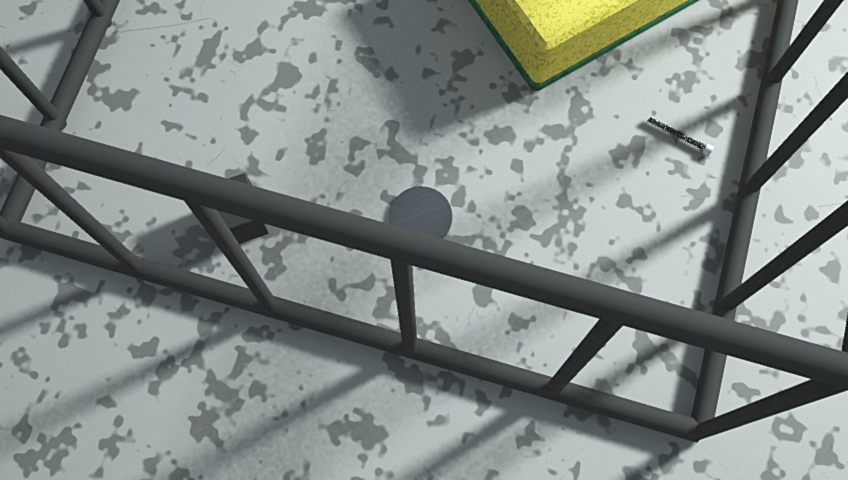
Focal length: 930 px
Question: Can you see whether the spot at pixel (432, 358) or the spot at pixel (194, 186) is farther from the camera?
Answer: The spot at pixel (432, 358).

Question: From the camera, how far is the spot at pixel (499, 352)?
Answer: 33.6 centimeters.

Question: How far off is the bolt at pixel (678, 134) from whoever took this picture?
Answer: 35.8 centimeters.

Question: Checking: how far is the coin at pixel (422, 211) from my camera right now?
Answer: 35.0 centimeters.

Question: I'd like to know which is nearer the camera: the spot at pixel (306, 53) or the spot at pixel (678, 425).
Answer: The spot at pixel (678, 425).

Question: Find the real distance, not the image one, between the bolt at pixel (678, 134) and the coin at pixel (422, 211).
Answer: 10.3 centimeters.

